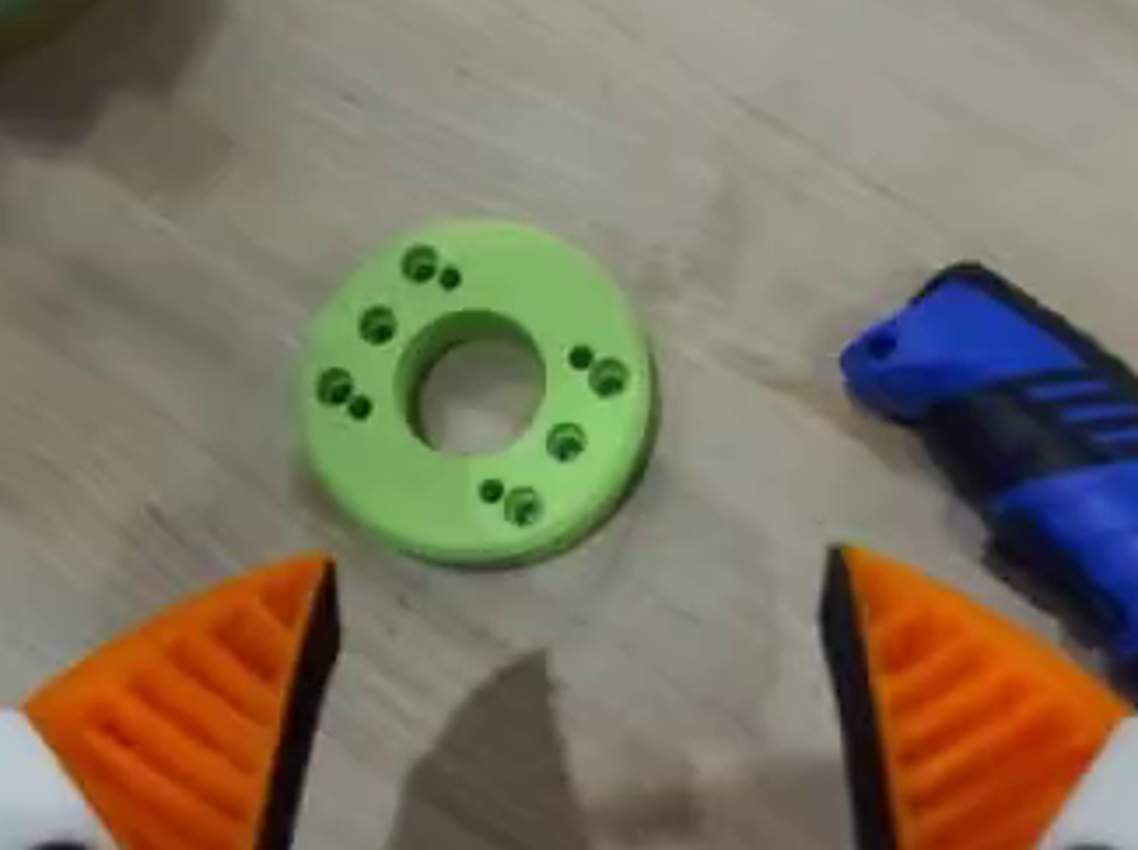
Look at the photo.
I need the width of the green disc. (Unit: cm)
8.9
